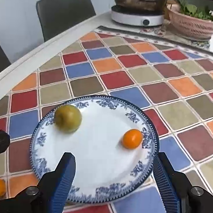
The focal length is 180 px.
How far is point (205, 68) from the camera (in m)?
0.49
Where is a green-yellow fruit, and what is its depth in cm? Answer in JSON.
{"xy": [68, 118], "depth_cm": 29.2}
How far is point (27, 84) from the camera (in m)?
0.42
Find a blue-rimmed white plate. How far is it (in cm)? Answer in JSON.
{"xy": [100, 155], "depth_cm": 28.3}
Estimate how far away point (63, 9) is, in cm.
81.7
